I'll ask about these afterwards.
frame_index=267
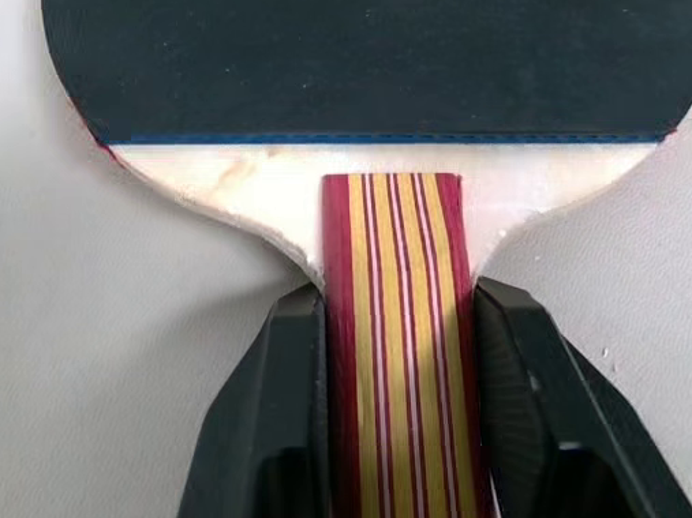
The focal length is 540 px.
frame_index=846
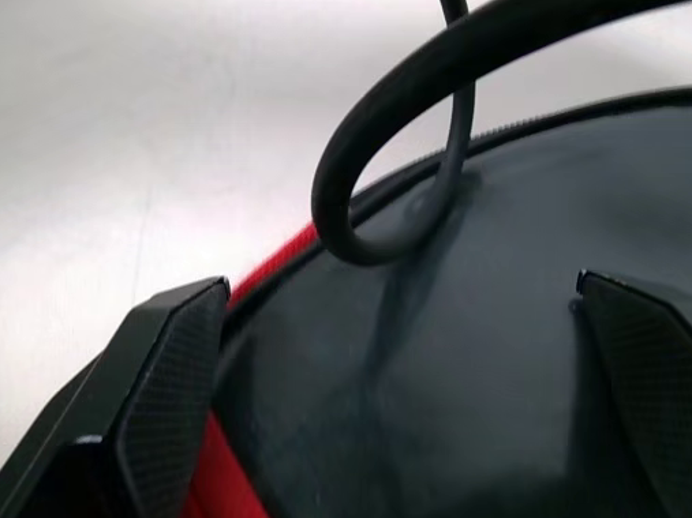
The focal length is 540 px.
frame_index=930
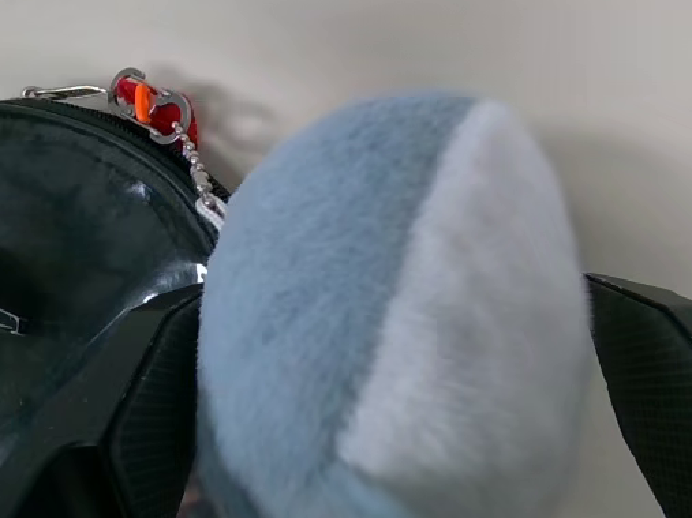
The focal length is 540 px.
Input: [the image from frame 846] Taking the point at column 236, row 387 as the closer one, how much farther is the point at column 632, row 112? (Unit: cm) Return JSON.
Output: {"estimate_cm": 4}
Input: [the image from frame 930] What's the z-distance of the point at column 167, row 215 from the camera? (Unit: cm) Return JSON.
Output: {"estimate_cm": 13}
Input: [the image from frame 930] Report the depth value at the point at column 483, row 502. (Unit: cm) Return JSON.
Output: {"estimate_cm": 6}
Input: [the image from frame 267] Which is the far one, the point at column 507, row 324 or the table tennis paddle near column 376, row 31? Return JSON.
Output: {"estimate": "table tennis paddle near column 376, row 31"}
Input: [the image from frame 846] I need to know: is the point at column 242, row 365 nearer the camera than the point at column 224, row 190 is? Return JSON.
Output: {"estimate": true}
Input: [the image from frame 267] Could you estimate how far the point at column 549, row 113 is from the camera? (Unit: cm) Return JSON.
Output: {"estimate_cm": 11}
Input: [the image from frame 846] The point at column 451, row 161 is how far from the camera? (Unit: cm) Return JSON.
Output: {"estimate_cm": 12}
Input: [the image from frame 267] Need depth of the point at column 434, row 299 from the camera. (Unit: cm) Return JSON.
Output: {"estimate_cm": 8}
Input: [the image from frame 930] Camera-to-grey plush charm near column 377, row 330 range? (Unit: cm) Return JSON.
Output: {"estimate_cm": 6}
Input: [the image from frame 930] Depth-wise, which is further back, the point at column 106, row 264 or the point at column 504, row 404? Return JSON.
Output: {"estimate": "point at column 106, row 264"}
